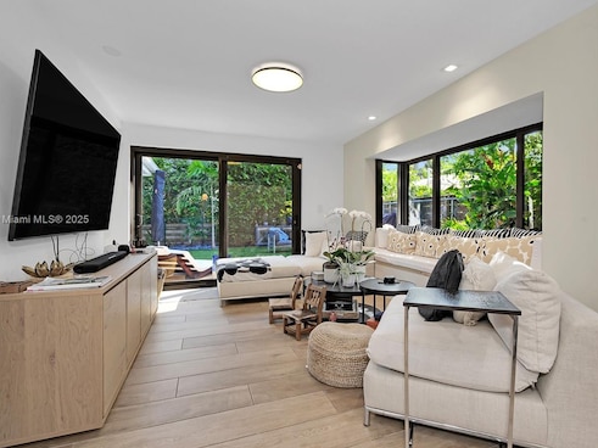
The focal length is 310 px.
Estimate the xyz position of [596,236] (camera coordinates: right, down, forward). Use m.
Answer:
(1.96, 0.08, 1.88)

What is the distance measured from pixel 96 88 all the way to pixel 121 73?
0.58 metres

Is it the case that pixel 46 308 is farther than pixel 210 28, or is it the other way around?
pixel 210 28

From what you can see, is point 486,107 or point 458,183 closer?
point 486,107

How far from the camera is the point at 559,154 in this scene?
211 centimetres

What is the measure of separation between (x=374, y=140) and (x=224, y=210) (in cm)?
274

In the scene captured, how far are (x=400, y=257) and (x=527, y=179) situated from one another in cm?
174

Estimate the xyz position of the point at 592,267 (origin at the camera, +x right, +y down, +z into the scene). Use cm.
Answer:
(195, 28, 189)

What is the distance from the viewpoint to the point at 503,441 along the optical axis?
1.36 m

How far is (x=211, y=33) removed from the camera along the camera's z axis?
7.82 ft

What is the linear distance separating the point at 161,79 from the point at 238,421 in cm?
315

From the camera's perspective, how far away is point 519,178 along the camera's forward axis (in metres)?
3.22

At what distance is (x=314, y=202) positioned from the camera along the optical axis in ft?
19.2

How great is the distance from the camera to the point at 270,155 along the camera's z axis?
5.62 meters

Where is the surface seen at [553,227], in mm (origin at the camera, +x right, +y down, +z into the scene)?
(1914, 21, 2164)

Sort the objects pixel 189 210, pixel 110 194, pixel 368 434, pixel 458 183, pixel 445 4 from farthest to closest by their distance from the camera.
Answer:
pixel 189 210 > pixel 458 183 > pixel 110 194 > pixel 445 4 > pixel 368 434

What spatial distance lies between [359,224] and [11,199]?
457 centimetres

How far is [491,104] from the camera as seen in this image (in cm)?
264

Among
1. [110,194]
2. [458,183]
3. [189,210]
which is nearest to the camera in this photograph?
[110,194]

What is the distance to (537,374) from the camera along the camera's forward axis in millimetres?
1349

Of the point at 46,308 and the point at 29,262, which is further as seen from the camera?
the point at 29,262

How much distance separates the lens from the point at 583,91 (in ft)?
6.37

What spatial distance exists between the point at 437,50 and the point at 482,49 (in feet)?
1.21
